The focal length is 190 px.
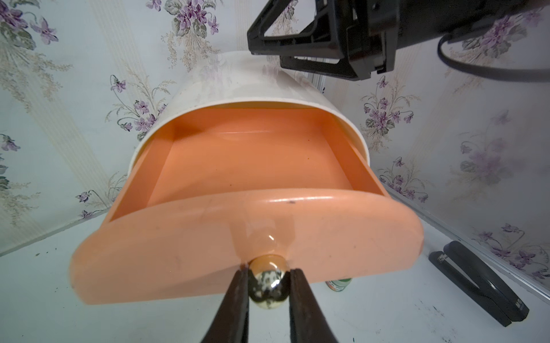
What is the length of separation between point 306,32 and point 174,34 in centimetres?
30.5

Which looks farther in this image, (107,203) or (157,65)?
(107,203)

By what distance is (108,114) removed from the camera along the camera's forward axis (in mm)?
326

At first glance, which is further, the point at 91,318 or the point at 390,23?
the point at 91,318

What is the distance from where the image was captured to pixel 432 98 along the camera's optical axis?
39.5 centimetres

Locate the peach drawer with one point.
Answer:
[247, 165]

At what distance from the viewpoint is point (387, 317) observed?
0.866 ft

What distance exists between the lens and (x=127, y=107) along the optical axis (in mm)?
339

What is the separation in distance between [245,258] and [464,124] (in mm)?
489

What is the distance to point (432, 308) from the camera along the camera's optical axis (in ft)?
0.90

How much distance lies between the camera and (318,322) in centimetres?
6.2

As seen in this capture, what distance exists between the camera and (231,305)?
0.229 ft

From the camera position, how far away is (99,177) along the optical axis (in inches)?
14.03

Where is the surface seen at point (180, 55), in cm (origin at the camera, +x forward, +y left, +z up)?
(35.1, 16.6, 19.4)

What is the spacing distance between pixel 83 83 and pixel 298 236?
387 mm

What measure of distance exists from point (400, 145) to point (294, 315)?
516mm

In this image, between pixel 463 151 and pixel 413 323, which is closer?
pixel 413 323

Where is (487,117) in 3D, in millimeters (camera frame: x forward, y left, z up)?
(345, -387, 86)
